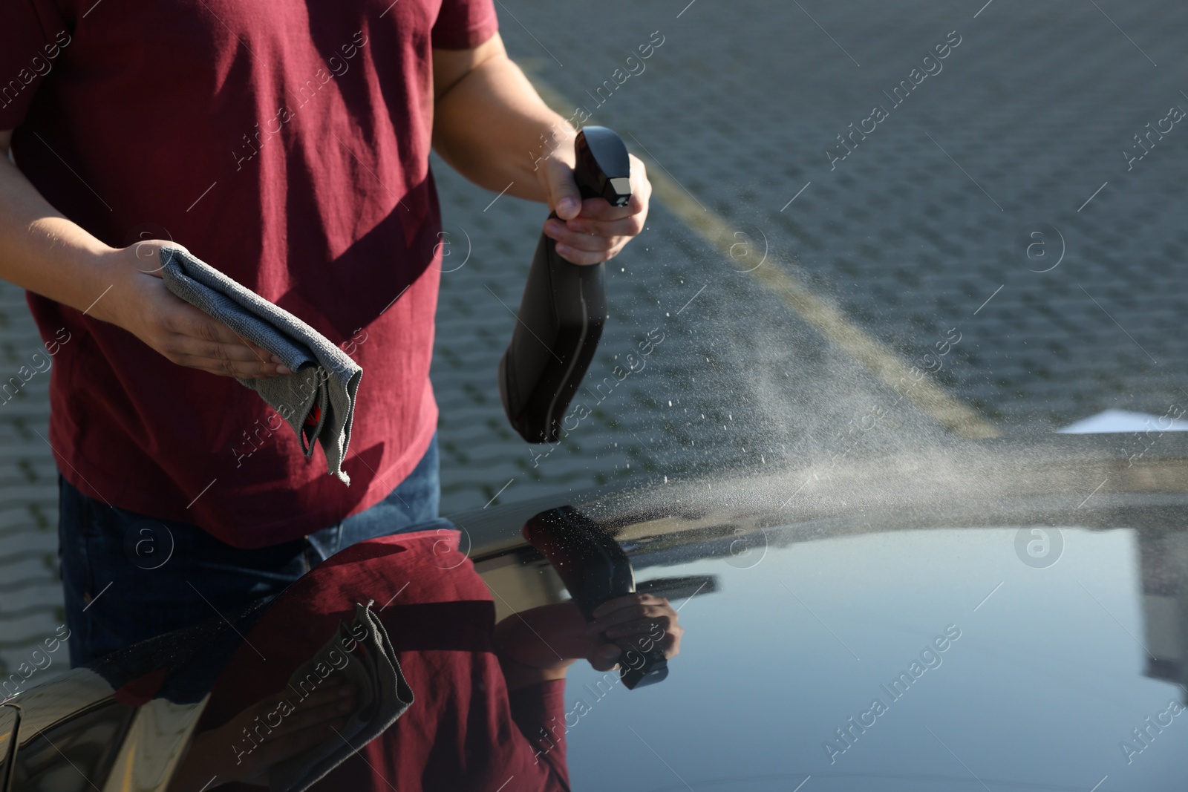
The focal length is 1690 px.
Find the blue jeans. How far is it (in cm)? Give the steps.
Pixel: (194, 563)
Endpoints: (65, 591), (436, 510)
Size in pixels = √((436 - 65)² + (591 - 510)²) = 380 px
Actual size ≈ 30.5 cm
Depth = focal length × actual size / size in pixels = 1690 × 30.5 / 380 = 135.6 cm
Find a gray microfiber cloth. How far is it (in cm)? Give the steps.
Pixel: (284, 340)
Endpoints: (170, 247), (348, 482)
Size in pixels = √((348 - 170)² + (482 - 247)²) = 295 px
Actual size ≈ 20.3 cm
Depth = focal length × actual size / size in pixels = 1690 × 20.3 / 295 = 116.3 cm
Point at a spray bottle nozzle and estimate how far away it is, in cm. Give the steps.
Pixel: (603, 166)
Endpoints: (589, 127), (615, 205)
Size in pixels = √((615 - 589)² + (205 - 127)²) = 82 px
Actual size ≈ 6.8 cm
Depth = focal length × actual size / size in pixels = 1690 × 6.8 / 82 = 140.1 cm
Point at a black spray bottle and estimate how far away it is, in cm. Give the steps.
Pixel: (561, 305)
Endpoints: (526, 439), (609, 130)
Size in pixels = √((609 - 526)² + (439 - 130)²) = 320 px
Actual size ≈ 28.9 cm
Depth = focal length × actual size / size in pixels = 1690 × 28.9 / 320 = 152.6 cm
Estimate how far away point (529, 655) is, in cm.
116.4
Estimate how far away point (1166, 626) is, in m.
1.140
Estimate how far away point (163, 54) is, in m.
1.229
